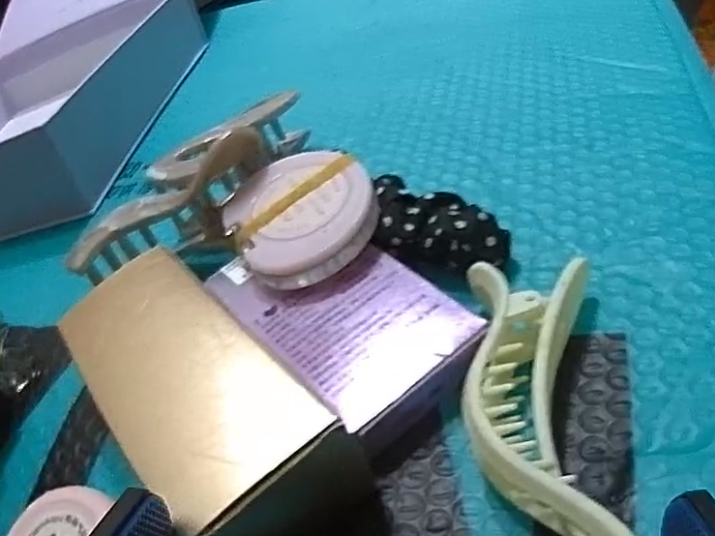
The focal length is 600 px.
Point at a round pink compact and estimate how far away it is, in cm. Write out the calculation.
Pixel: (297, 244)
Edge pixels: (240, 252), (370, 181)
Apparent span = sqrt((370 - 240)^2 + (252 - 181)^2) = 148 px
Actual span ≈ 4.8 cm
Distance from the camera = focal length * actual span / apparent span = 600 * 4.8 / 148 = 19.5 cm
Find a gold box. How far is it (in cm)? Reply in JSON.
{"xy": [249, 461], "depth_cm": 11.8}
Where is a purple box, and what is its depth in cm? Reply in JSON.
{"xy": [378, 343], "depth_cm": 16.3}
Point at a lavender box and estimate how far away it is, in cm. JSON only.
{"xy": [99, 34], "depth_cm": 40.2}
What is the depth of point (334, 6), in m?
0.40
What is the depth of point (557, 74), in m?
0.28
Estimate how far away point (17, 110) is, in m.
0.45
